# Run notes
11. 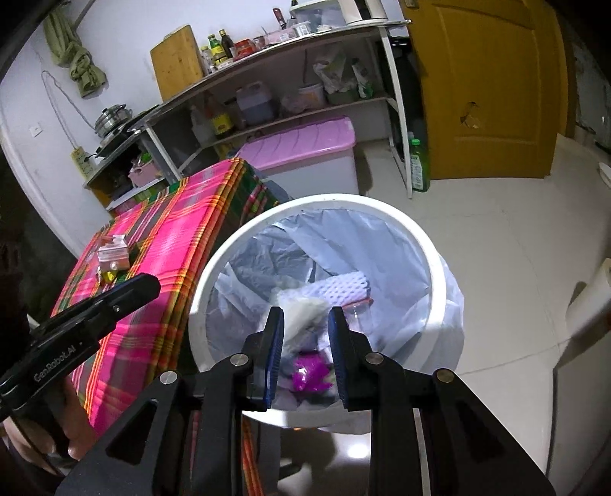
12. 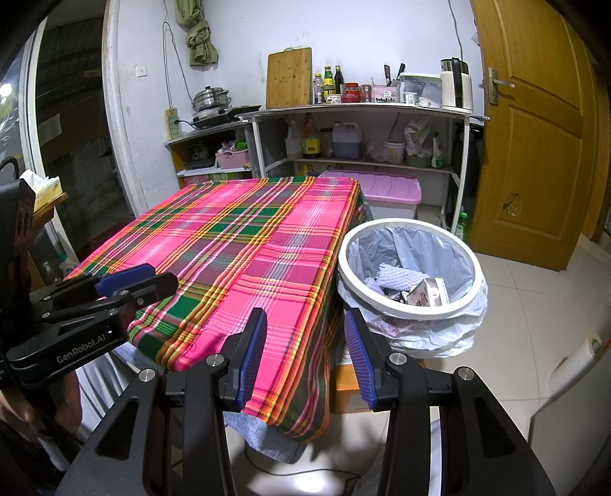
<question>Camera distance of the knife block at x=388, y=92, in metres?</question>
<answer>About 0.991 m</answer>
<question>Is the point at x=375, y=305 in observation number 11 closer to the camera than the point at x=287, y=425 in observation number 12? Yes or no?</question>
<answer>No</answer>
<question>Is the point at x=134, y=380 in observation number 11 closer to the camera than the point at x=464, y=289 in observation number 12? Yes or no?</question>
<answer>Yes</answer>
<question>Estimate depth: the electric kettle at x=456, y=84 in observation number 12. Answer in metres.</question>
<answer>About 0.570 m</answer>
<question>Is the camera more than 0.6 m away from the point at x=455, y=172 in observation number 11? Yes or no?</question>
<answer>Yes</answer>
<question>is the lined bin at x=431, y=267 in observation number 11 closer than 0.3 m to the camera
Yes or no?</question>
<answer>Yes</answer>
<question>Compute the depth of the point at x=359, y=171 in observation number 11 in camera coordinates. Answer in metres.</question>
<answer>About 1.157 m</answer>
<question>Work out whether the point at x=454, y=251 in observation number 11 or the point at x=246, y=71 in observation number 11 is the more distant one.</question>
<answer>The point at x=246, y=71 in observation number 11</answer>
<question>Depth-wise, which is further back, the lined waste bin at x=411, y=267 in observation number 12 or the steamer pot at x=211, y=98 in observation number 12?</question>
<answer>The steamer pot</answer>
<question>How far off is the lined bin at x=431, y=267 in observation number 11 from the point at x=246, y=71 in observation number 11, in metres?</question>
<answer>About 1.226 m</answer>
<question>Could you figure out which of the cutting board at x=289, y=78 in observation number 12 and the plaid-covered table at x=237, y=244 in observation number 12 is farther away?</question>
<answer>The cutting board</answer>
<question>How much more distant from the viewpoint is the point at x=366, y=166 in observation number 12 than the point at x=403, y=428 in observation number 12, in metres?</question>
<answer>About 1.250 m</answer>
